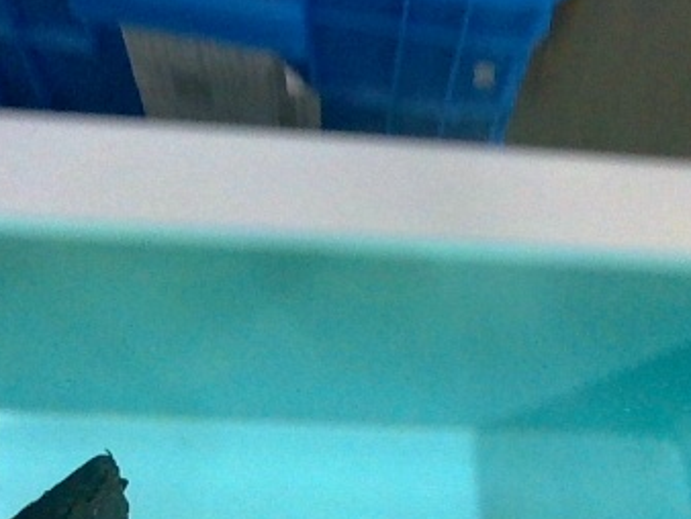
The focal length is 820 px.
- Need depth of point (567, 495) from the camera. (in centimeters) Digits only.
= 27.1
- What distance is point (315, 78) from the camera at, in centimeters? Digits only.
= 39.2
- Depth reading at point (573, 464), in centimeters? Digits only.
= 27.6
